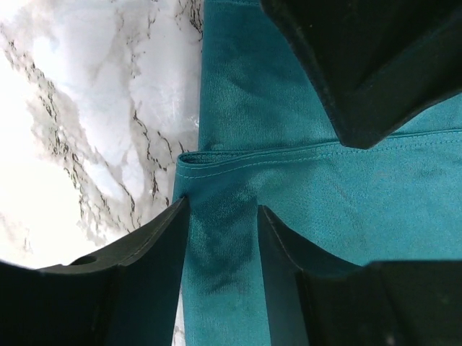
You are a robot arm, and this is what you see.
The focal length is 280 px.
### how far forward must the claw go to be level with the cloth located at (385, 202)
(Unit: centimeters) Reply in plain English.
Close to 1.4cm.

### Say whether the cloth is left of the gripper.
no

